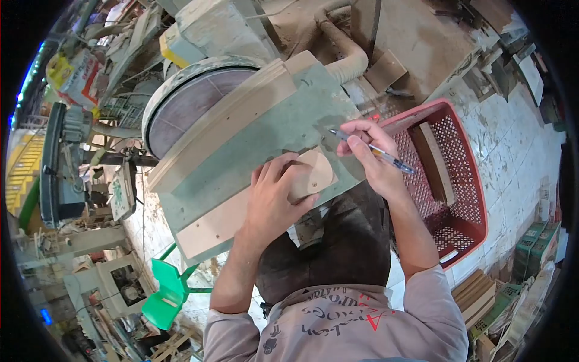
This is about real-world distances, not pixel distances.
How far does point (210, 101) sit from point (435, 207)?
1.044 m

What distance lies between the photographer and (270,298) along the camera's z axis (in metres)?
0.440

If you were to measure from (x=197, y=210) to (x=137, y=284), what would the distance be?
6.117 ft

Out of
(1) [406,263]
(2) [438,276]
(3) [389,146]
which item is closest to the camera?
(3) [389,146]

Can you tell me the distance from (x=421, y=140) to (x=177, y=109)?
932mm

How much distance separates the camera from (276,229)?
262 millimetres

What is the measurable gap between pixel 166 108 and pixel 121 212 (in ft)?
2.752

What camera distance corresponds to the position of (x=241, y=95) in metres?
0.268

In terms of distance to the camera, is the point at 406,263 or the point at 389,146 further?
the point at 406,263

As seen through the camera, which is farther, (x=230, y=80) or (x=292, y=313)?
(x=292, y=313)

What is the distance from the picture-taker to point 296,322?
24.5 centimetres

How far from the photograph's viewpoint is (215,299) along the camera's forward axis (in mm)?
281

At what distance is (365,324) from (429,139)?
780 mm

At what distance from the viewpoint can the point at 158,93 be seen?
0.660 feet

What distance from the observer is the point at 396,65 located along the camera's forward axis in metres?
0.572

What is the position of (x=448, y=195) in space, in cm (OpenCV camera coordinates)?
(72.6, 4.7, 62.4)

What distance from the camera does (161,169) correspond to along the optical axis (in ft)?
1.040

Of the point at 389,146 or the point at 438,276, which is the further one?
the point at 438,276

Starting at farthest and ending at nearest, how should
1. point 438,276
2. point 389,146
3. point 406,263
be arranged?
1. point 406,263
2. point 438,276
3. point 389,146

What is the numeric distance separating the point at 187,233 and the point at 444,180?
0.978 metres

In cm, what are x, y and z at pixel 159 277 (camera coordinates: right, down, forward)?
(-82.6, 57.9, 84.5)

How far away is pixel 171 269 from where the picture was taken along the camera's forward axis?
812 millimetres

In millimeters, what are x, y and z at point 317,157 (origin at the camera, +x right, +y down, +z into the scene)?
(43, -44, 295)
